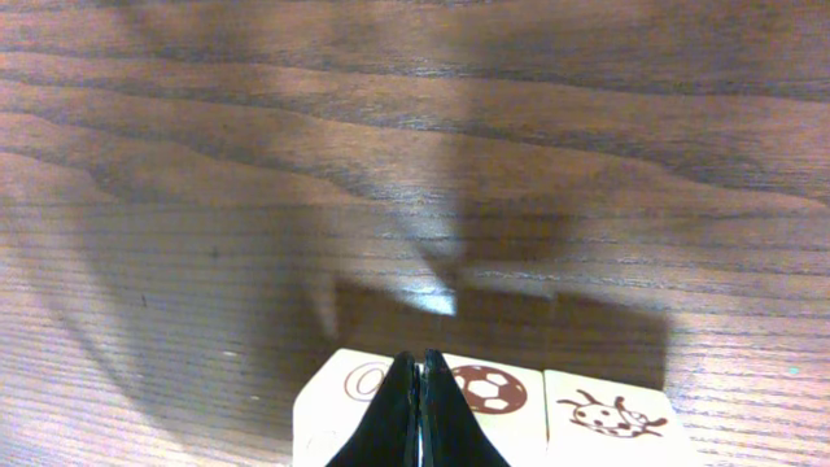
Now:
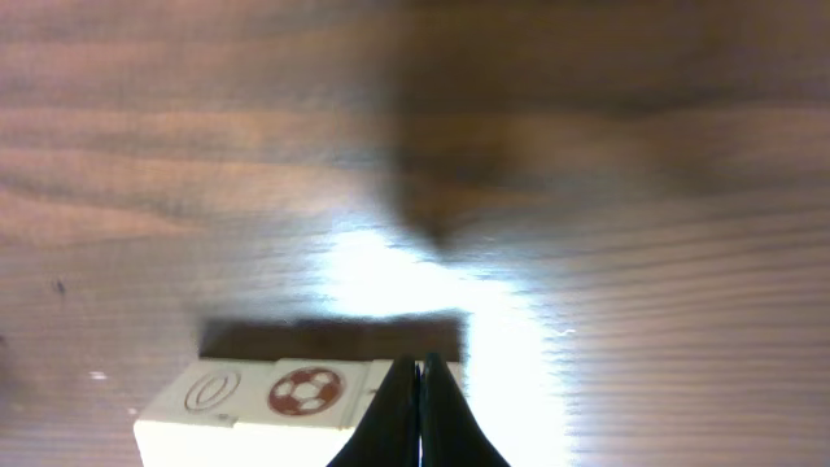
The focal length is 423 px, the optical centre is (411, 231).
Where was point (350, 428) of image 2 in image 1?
[553, 436]
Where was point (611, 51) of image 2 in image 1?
out of view
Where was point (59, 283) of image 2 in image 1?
[214, 247]
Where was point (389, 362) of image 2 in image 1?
[569, 372]
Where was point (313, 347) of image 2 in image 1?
[479, 344]
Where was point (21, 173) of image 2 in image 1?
[207, 129]
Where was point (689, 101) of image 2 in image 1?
out of view
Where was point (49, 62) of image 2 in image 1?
[263, 21]
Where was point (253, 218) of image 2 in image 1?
[441, 192]
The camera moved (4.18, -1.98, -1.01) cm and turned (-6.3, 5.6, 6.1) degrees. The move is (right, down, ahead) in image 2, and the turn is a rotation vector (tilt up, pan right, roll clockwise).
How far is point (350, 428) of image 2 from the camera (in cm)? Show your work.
Match in image 1: (553, 436)
Lens distortion: small
With the camera's turn undone = (553, 436) rotated by (6.3, -5.6, -6.1) degrees = (520, 364)
Parallax in x = 520 - 350 = 170 px
Pixels from centre = 520 - 411 = 109 px
Depth = (focal length * move right - pixels from centre * move ahead) / parallax = (423 * 4.18 - 109 * (-1.01)) / 170 = (1768.14 - (-110.09)) / 170 = 1878.23 / 170 = 11.0 cm
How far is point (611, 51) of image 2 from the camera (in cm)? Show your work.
Match in image 1: out of view, so can't triangulate
Depth by eye ~ 9.8 cm
